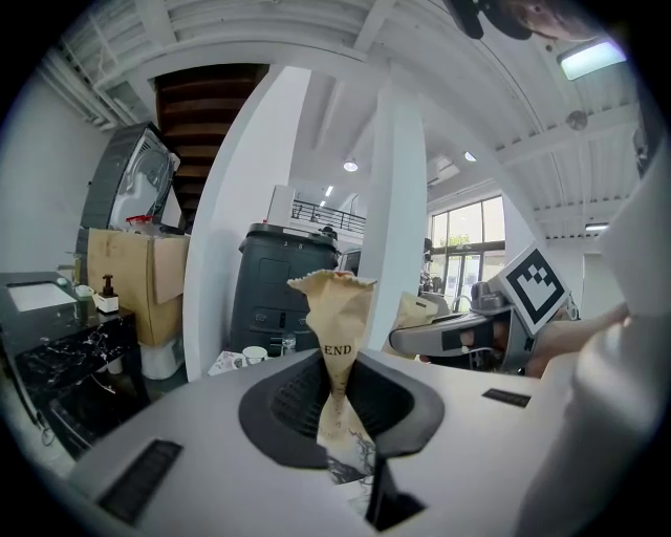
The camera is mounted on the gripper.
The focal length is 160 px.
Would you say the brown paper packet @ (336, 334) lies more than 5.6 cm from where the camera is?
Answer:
Yes.
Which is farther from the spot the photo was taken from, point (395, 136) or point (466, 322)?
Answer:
I think point (395, 136).
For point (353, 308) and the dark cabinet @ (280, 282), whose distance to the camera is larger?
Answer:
The dark cabinet @ (280, 282), it's more distant.
